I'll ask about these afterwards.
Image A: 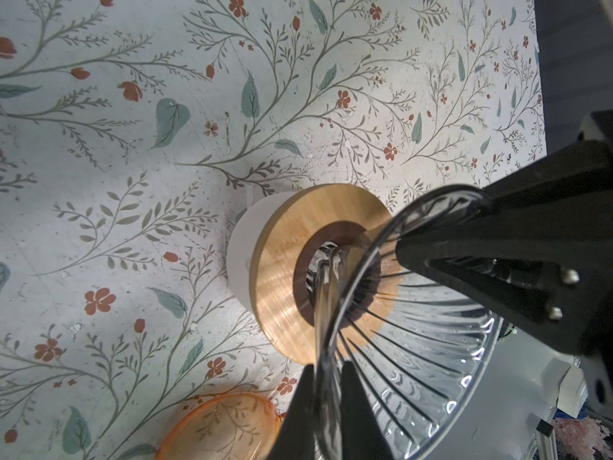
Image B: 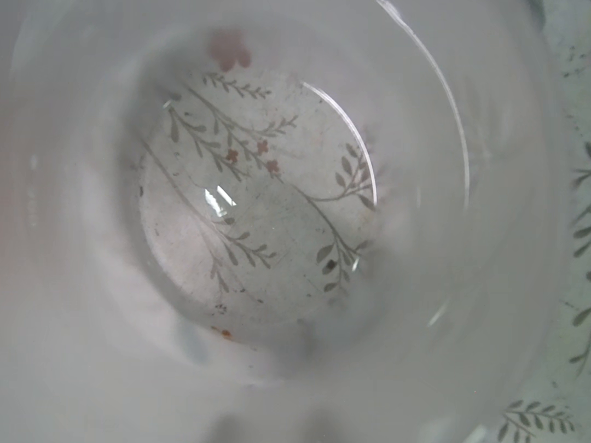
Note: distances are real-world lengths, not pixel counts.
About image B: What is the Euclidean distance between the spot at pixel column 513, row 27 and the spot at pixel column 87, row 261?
15.5 centimetres
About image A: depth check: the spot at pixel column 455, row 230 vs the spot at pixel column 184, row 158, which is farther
The spot at pixel column 184, row 158
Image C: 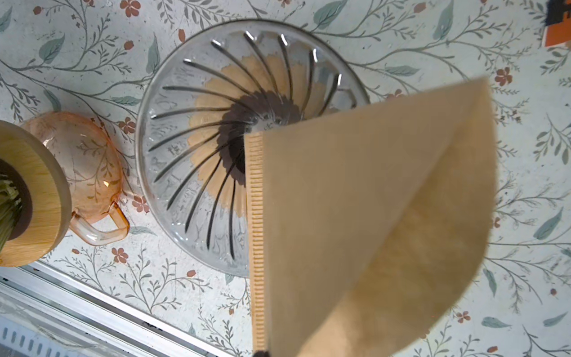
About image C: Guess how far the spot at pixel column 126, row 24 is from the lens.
26.7 centimetres
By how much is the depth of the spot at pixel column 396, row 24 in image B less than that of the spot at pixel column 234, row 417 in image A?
10.9 centimetres
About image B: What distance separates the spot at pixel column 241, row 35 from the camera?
11.9 centimetres
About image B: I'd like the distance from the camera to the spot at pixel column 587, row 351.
13.7 centimetres
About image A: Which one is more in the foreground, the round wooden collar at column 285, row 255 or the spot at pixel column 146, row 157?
The round wooden collar at column 285, row 255
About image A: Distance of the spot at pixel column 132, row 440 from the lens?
20.1 centimetres
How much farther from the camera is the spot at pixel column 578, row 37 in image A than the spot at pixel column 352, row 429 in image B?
27.4 centimetres
